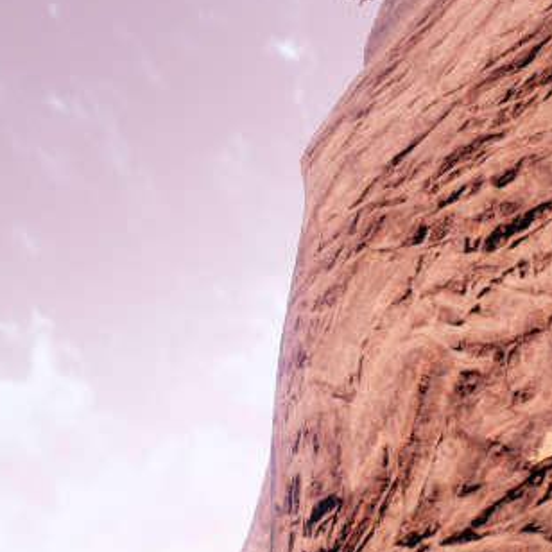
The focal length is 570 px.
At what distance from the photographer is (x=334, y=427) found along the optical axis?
5.47m

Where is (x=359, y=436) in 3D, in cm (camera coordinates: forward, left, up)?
(506, -71, -136)

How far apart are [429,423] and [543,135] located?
7.90 feet

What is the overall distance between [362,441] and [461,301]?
147 centimetres

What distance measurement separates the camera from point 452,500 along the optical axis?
11.8 feet

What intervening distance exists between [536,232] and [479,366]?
3.32 feet

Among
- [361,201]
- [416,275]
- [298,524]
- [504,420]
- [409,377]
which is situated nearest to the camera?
[504,420]

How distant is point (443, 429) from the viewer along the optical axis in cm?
414

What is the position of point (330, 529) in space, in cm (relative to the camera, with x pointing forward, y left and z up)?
(500, -46, -212)

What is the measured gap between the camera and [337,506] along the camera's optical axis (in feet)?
16.4

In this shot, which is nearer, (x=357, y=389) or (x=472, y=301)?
(x=472, y=301)

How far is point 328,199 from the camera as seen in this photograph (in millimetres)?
8552

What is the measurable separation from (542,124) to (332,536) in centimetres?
379

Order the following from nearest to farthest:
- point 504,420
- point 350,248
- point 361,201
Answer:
point 504,420 → point 350,248 → point 361,201

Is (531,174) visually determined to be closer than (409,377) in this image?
Yes

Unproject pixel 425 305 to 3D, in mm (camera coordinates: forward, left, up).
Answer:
(4843, -1235, -229)

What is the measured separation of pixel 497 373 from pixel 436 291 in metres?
1.06

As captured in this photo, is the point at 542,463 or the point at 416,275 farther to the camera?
the point at 416,275

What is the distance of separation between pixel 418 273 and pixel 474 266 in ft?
2.11

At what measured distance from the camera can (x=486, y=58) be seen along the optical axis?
6.55 m

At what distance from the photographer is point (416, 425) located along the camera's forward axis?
175 inches

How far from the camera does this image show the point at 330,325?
6253 mm

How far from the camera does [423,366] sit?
4.58m
